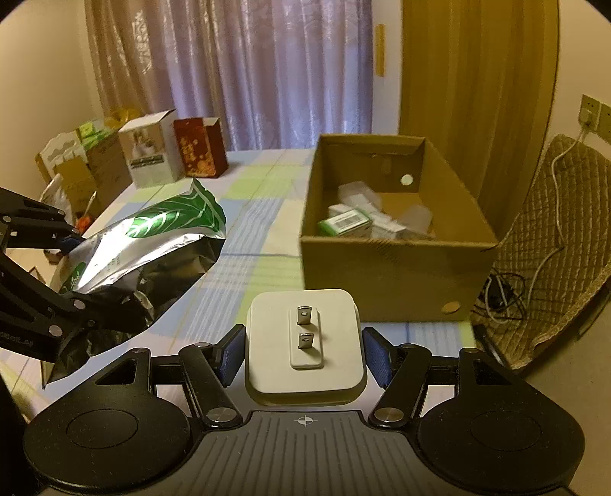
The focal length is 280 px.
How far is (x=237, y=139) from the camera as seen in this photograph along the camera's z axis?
5.199 ft

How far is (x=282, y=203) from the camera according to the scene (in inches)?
22.37

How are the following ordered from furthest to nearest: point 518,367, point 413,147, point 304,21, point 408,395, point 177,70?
point 177,70 → point 304,21 → point 518,367 → point 413,147 → point 408,395

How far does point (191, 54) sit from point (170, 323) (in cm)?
155.9

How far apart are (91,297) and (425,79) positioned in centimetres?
80.5

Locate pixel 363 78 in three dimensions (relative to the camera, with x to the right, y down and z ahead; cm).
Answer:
(31.4, -98.7, 126.2)

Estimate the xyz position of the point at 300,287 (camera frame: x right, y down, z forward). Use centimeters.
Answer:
(-0.5, 3.3, 40.2)

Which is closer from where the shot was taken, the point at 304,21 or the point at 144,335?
the point at 144,335

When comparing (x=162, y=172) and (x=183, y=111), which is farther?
(x=183, y=111)

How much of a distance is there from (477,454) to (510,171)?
38.20 inches

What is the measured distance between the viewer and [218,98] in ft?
4.549

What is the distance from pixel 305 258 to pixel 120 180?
144.1 cm

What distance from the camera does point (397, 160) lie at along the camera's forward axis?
0.520 meters

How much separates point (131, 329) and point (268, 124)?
64.45 inches

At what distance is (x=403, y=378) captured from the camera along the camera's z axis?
7.2cm

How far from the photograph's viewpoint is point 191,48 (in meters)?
1.159

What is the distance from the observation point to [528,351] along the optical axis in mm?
559

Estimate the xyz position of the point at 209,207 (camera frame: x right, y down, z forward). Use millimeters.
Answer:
(-60, -36, 174)

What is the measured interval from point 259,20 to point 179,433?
5.601ft

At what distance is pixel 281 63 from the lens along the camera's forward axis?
1.280 meters

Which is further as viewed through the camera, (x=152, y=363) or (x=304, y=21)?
(x=304, y=21)

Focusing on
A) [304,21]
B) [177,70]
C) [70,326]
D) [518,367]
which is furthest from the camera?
[177,70]

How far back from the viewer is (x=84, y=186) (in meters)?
1.031
